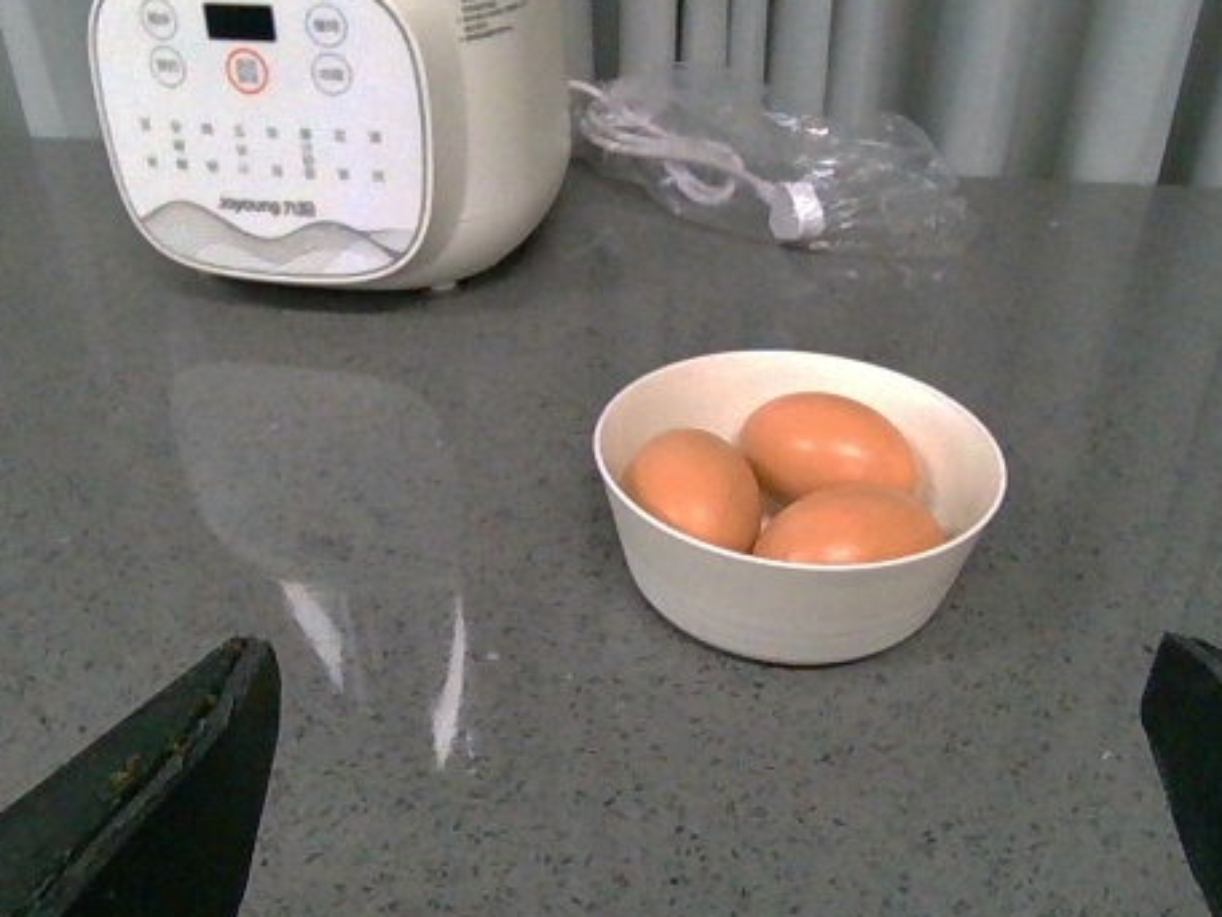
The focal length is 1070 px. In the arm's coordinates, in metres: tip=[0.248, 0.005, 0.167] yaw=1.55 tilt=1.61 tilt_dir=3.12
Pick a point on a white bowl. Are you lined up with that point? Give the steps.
White bowl: pixel (818, 601)
Spot straight below the gripper: below the picture
Error right in the picture: about 0.045 m
Error up in the picture: about 0.144 m
Picture right, in the arm's axes = (cos(yaw), sin(yaw)) = (cos(1.55), sin(1.55)) = (0.021, 1.000)
Picture up, in the arm's axes = (-sin(yaw), cos(yaw)) = (-1.000, 0.021)
Move = error right * picture right + error up * picture up = 0.045 * (0.021, 1.000) + 0.144 * (-1.000, 0.021) = (-0.143, 0.048) m
New position = tip + move = (0.248, 0.005) + (-0.143, 0.048) = (0.105, 0.053) m
Length of the move = sqrt((-0.143)^2 + 0.048^2) = 0.151 m
Lined up (within 0.02 m)? 0.151 >= 0.02, so no
